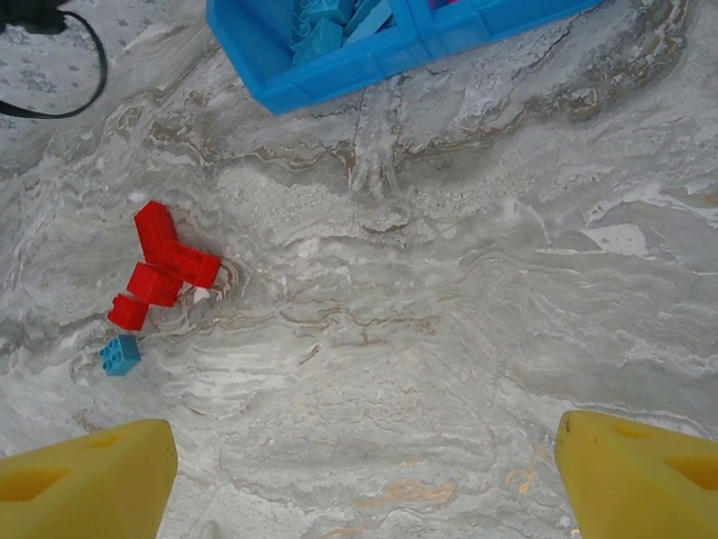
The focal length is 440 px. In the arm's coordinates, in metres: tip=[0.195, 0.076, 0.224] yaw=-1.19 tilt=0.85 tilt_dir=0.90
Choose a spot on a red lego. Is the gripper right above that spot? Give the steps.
Red lego: pixel (128, 313)
Going straight down, the gripper lands at: (534, 403)
Error right in the image ≈ -0.386 m
Error up in the image ≈ 0.090 m
Image right, in the arm's axes = (cos(yaw), sin(yaw)) = (cos(-1.19), sin(-1.19)) = (0.372, -0.928)
Image up, in the arm's axes = (-sin(yaw), cos(yaw)) = (0.928, 0.372)
Move = error right * image right + error up * image up = -0.386 * (0.372, -0.928) + 0.090 * (0.928, 0.372) = (-0.060, 0.392) m
Target = tip + move = (0.195, 0.076) + (-0.060, 0.392) = (0.135, 0.468) m
Length of the move = sqrt((-0.060)^2 + 0.392^2) = 0.397 m
Lined up (within 0.02 m)? 0.397 >= 0.02, so no
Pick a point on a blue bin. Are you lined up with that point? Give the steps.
Blue bin: pixel (252, 28)
Going straight down, the gripper lands at: (534, 403)
Error right in the image ≈ -0.176 m
Error up in the image ≈ 0.305 m
Image right, in the arm's axes = (cos(yaw), sin(yaw)) = (cos(-1.19), sin(-1.19)) = (0.372, -0.928)
Image up, in the arm's axes = (-sin(yaw), cos(yaw)) = (0.928, 0.372)
Move = error right * image right + error up * image up = -0.176 * (0.372, -0.928) + 0.305 * (0.928, 0.372) = (0.218, 0.277) m
Target = tip + move = (0.195, 0.076) + (0.218, 0.277) = (0.413, 0.353) m
Length of the move = sqrt(0.218^2 + 0.277^2) = 0.352 m
Lined up (within 0.02 m)? 0.352 >= 0.02, so no
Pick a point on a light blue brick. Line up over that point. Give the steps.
Light blue brick: pixel (120, 354)
Going straight down, the gripper lands at: (534, 403)
Error right in the image ≈ -0.392 m
Error up in the image ≈ 0.048 m
Image right, in the arm's axes = (cos(yaw), sin(yaw)) = (cos(-1.19), sin(-1.19)) = (0.372, -0.928)
Image up, in the arm's axes = (-sin(yaw), cos(yaw)) = (0.928, 0.372)
Move = error right * image right + error up * image up = -0.392 * (0.372, -0.928) + 0.048 * (0.928, 0.372) = (-0.101, 0.382) m
Target = tip + move = (0.195, 0.076) + (-0.101, 0.382) = (0.094, 0.458) m
Length of the move = sqrt((-0.101)^2 + 0.382^2) = 0.395 m
Lined up to begin with (within 0.02 m)? 0.395 >= 0.02, so no
